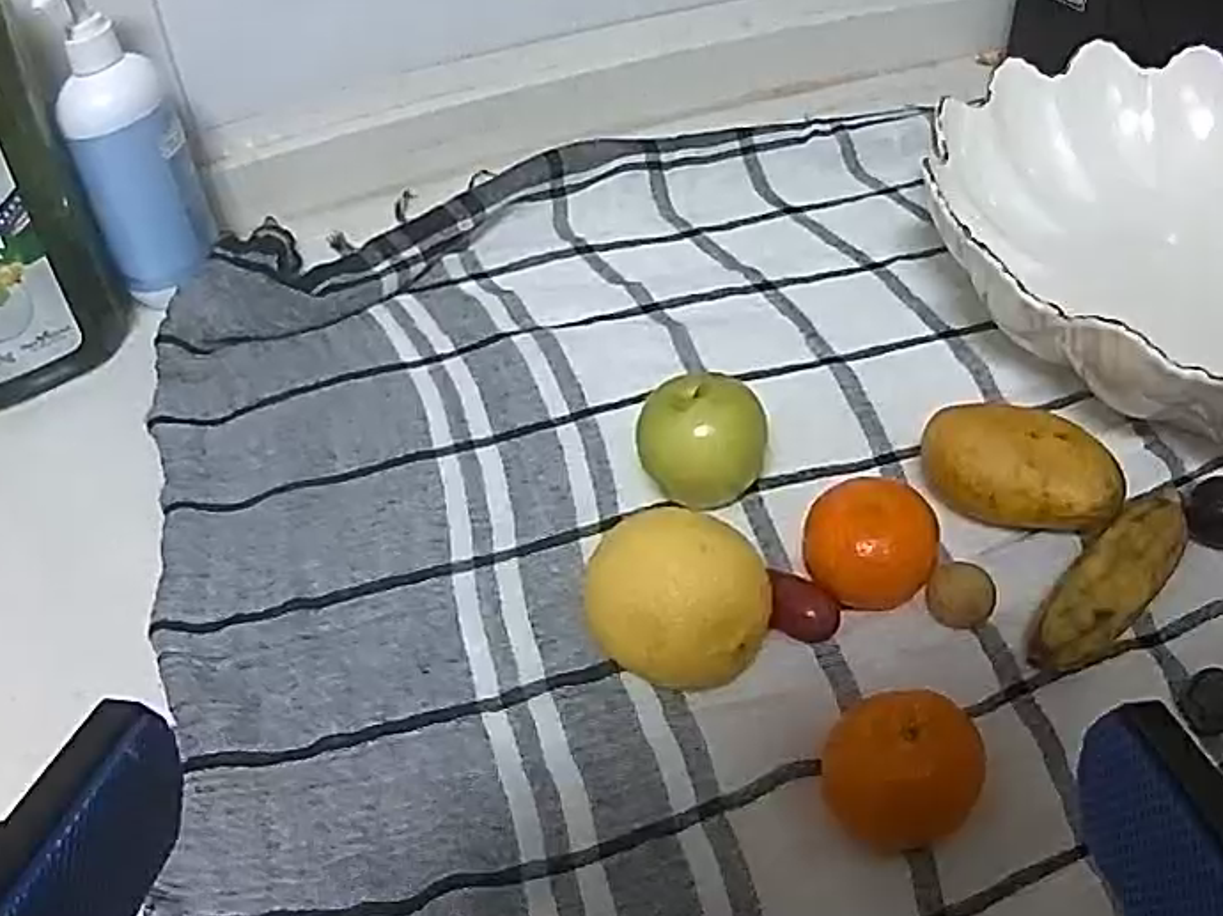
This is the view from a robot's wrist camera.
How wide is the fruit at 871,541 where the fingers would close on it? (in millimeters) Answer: About 47 millimeters across.
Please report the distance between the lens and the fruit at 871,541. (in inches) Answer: Somewhere near 13.7 inches.
